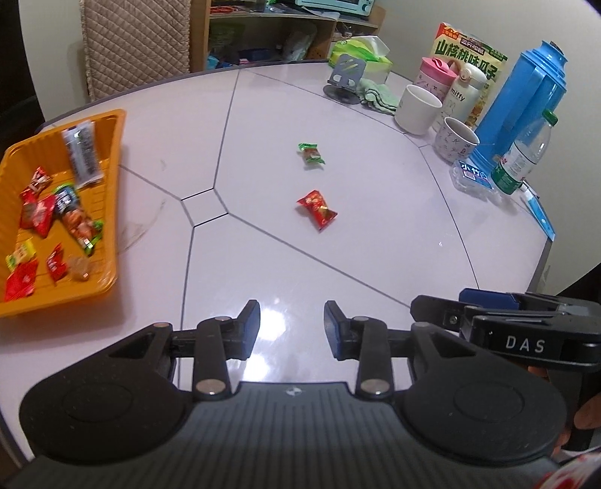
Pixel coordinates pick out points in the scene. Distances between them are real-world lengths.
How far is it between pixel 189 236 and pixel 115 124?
0.204 meters

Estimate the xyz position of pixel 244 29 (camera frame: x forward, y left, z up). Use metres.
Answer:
(1.139, 0.251, 1.079)

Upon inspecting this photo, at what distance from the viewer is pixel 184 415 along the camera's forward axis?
4.9 centimetres

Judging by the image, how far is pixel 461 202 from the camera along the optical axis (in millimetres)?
436

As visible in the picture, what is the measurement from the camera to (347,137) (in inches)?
18.34

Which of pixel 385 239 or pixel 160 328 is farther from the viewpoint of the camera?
pixel 385 239

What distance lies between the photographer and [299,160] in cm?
40.4

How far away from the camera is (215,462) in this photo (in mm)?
37

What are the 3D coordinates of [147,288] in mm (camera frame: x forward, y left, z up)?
(258, 150, -52)

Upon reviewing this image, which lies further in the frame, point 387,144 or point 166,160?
point 387,144

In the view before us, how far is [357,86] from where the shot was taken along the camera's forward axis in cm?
50.4

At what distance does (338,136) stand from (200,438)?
48.0 cm

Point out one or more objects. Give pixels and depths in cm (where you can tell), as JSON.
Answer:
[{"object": "blue thermos", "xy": [524, 98]}, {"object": "red packet", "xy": [316, 209], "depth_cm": 33.2}, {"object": "orange tray", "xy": [113, 211], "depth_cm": 22.2}, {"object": "green packet", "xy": [311, 154], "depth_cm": 39.4}, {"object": "patterned cup", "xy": [455, 144], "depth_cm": 45.1}, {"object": "water bottle", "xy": [524, 158]}]

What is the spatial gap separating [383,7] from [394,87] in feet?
2.729

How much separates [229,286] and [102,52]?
106.2 cm

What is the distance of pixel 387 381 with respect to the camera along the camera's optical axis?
62 mm

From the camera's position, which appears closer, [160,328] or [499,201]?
[160,328]

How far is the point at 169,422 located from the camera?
0.148 feet
